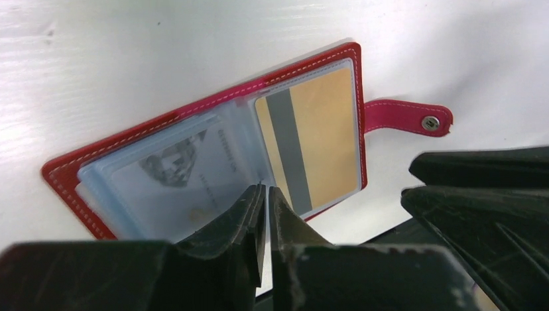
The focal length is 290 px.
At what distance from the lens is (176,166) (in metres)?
0.138

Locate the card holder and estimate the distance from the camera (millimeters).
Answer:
(209, 116), 135 millimeters

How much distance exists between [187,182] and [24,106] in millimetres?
69

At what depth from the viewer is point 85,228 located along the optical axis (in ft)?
0.433

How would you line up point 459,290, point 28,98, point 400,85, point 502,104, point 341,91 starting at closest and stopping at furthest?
point 459,290 → point 28,98 → point 341,91 → point 400,85 → point 502,104

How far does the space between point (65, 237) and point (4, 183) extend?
0.034 metres

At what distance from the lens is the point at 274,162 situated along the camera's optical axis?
16.1 cm

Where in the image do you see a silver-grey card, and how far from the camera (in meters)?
(170,176), 0.139 meters

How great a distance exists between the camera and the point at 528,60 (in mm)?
244

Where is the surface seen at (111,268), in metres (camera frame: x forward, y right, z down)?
(0.031, -0.018, 0.012)

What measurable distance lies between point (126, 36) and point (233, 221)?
0.079 m

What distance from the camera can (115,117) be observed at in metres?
0.118

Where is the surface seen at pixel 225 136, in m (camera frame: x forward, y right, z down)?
(0.143, -0.024, -0.009)

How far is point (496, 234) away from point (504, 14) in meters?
0.172

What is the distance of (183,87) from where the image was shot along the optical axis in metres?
0.125

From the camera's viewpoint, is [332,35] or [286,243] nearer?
[286,243]

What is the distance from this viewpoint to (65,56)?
102 millimetres

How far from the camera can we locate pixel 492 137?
0.277 m

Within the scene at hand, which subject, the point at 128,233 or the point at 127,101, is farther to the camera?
the point at 128,233
